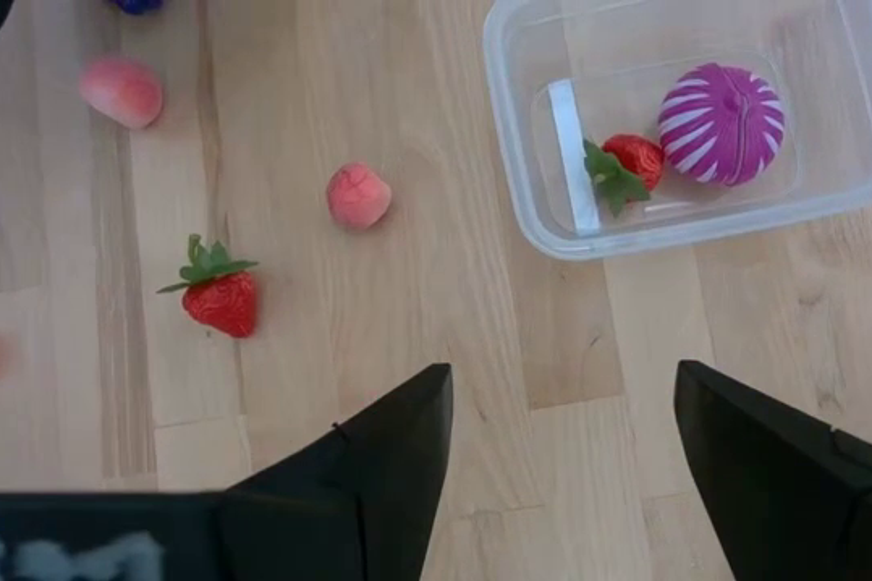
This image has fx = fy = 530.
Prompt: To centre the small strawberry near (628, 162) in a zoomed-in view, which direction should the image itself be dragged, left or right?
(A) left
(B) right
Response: (A)

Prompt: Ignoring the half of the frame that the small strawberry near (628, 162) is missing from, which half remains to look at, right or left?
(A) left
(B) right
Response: (B)

